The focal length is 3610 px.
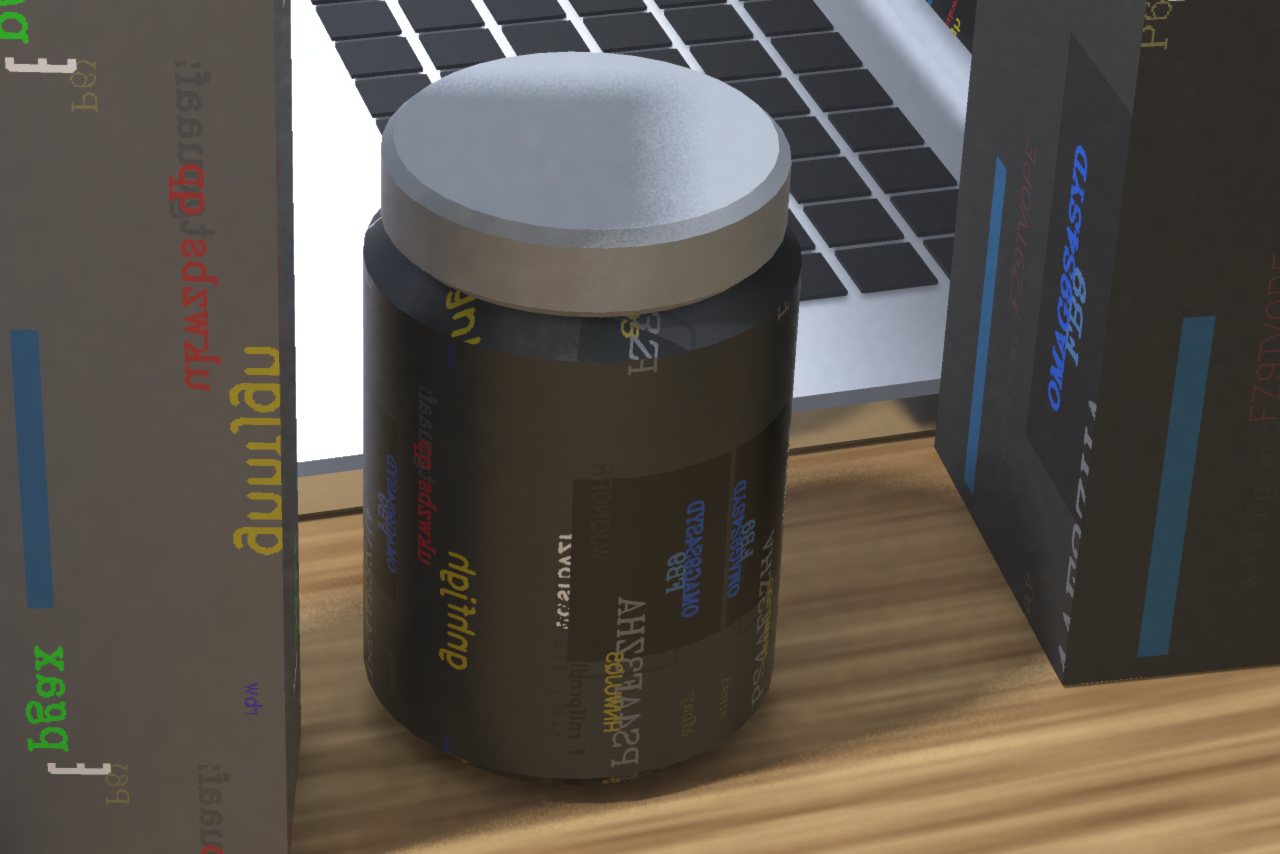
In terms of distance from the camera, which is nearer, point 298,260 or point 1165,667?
point 1165,667

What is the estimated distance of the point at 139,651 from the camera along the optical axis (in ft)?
1.79

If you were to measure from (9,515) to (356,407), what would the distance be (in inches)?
5.64

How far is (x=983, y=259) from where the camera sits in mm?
645

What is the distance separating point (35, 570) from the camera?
21.15 inches

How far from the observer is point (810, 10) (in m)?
0.82

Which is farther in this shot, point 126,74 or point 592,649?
point 592,649

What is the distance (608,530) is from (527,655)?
0.089 ft

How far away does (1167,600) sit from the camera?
617 millimetres

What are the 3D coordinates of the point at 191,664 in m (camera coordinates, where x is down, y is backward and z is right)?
(0.036, -0.547, -0.068)

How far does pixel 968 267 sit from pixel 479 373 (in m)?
0.14

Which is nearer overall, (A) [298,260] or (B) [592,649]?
(B) [592,649]

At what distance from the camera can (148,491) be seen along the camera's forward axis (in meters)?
0.53

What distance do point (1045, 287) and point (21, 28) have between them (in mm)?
198

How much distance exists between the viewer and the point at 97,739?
0.55 m

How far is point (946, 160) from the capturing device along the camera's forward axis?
76.1 cm

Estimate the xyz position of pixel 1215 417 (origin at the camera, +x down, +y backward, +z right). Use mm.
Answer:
(-2, -598, 95)

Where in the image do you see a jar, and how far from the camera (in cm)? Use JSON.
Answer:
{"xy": [576, 414], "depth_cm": 54.9}
